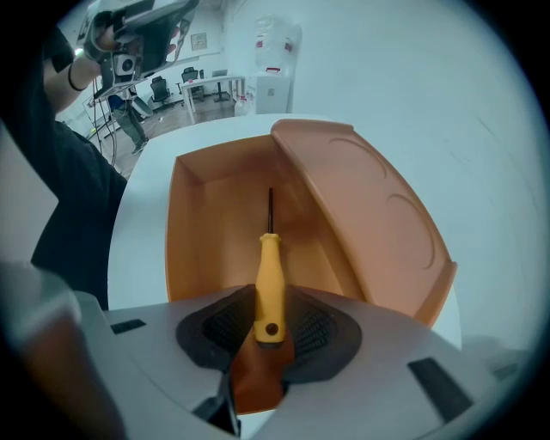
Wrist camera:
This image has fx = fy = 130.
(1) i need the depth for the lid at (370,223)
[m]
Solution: approximately 0.092 m
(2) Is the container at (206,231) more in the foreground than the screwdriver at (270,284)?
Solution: no
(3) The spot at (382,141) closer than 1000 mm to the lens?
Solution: yes
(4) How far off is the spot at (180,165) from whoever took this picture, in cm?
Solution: approximately 13.1 cm
